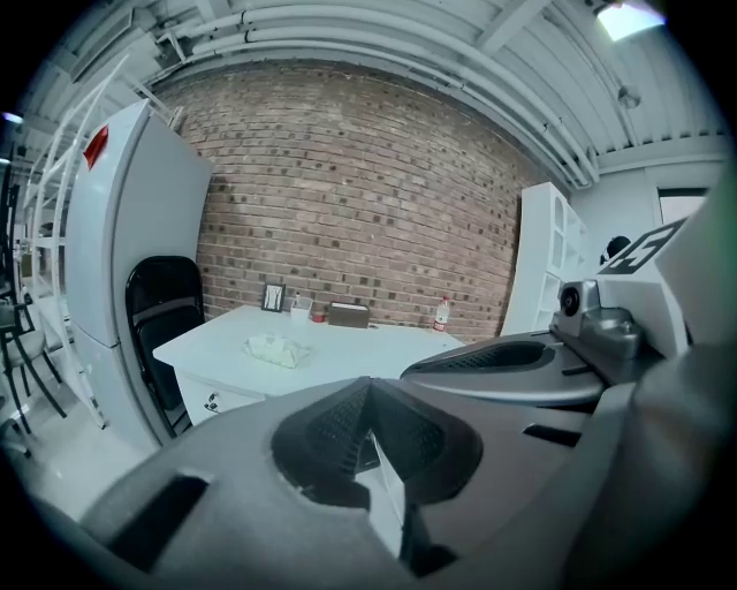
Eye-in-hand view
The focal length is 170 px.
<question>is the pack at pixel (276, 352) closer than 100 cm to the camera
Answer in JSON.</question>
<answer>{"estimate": true}</answer>
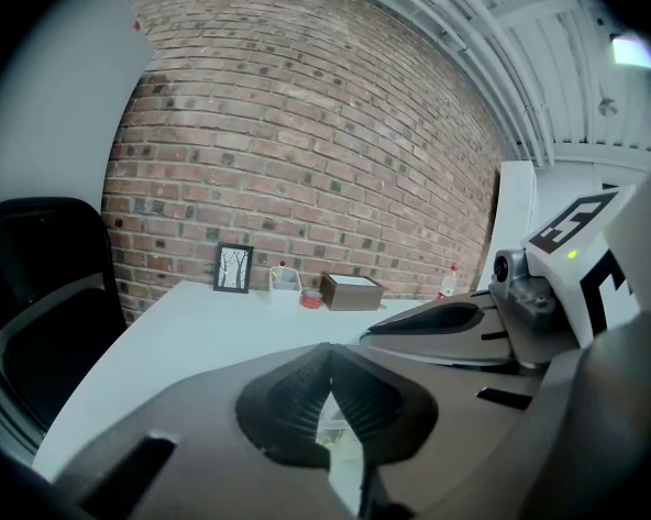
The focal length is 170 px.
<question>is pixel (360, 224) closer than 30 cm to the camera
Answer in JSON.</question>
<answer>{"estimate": false}</answer>
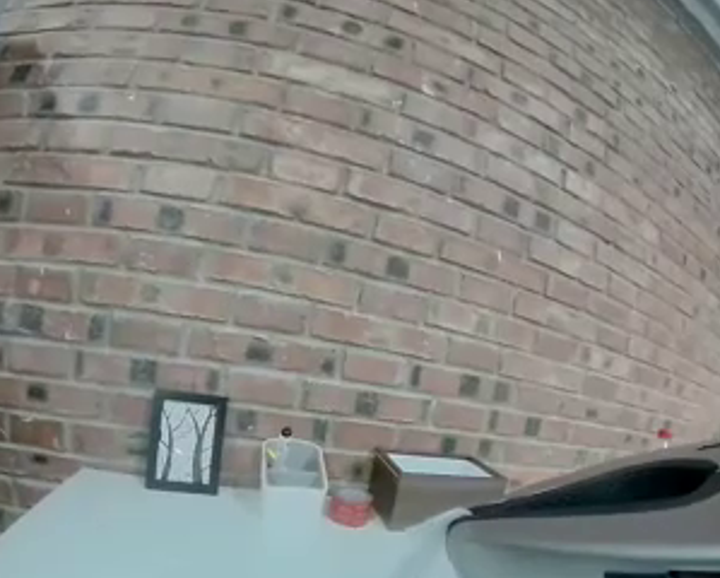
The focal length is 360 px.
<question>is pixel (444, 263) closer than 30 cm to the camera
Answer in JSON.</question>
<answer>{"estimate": false}</answer>
